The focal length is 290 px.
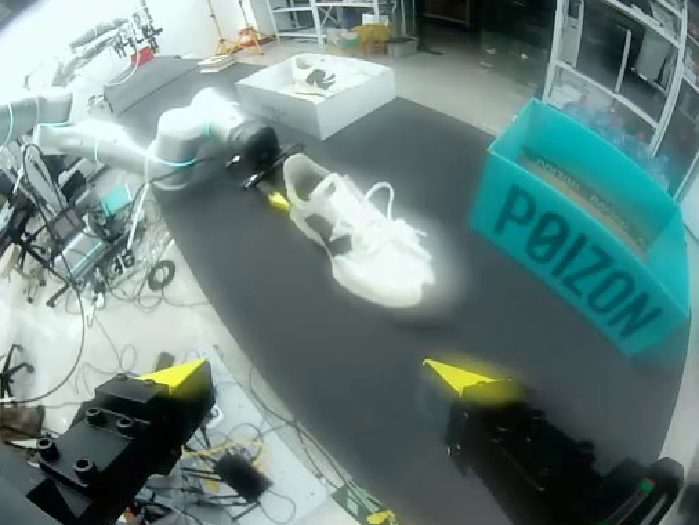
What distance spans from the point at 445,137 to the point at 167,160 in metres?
0.617

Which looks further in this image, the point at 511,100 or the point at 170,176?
the point at 511,100

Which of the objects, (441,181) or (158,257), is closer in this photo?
(441,181)

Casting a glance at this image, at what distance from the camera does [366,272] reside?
1.253 ft

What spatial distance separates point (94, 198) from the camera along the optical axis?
1.660 meters

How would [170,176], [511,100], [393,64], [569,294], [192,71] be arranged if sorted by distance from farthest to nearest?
[393,64], [511,100], [192,71], [170,176], [569,294]

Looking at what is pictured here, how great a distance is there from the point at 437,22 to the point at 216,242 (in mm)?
5753

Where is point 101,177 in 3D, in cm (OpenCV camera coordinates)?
(-261.1, -91.5, 217.5)

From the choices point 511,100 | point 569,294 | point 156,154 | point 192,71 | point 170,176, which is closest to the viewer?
point 569,294

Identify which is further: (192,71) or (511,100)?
(511,100)

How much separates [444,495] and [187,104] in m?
1.404

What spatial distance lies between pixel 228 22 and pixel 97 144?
4.839m

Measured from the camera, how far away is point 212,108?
0.517m

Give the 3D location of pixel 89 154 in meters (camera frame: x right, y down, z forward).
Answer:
(-0.584, -0.250, 0.430)

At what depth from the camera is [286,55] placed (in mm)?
3298

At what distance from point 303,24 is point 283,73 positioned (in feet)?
15.435

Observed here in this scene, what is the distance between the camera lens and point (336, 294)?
0.424m

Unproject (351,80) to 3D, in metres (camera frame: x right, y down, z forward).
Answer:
(0.017, -0.505, 0.702)

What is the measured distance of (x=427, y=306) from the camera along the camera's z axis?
40.2 centimetres

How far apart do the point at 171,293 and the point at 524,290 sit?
153.7cm

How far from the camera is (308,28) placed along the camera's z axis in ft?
12.297

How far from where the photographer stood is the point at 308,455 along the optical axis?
0.862 meters

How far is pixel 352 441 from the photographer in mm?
313
